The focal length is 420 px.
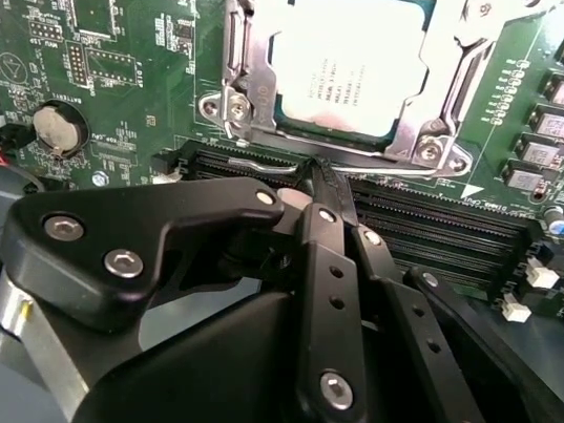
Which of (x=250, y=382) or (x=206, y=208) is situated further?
(x=206, y=208)

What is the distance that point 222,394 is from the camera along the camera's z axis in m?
0.06

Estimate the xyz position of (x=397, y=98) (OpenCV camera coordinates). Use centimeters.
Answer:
(3.8, -3.7, 13.6)

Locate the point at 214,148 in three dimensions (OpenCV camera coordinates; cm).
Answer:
(-2.7, -2.5, 17.0)

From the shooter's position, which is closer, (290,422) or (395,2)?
(290,422)

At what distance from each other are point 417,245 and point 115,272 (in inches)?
5.25

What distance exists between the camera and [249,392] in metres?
0.07

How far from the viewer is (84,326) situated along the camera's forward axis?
0.233 ft

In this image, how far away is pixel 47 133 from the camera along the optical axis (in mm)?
179

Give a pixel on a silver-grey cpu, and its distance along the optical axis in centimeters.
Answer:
(350, 65), 13.2 centimeters

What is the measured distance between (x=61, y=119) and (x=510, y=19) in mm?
168

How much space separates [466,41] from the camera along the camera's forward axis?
123 mm

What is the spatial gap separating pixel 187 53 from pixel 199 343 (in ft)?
0.38

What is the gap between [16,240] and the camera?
0.07 meters

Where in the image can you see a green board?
[117,59]

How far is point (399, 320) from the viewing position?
0.09m

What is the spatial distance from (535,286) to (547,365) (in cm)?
3.9

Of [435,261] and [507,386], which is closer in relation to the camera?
[507,386]

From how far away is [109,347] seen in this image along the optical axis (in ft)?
0.23
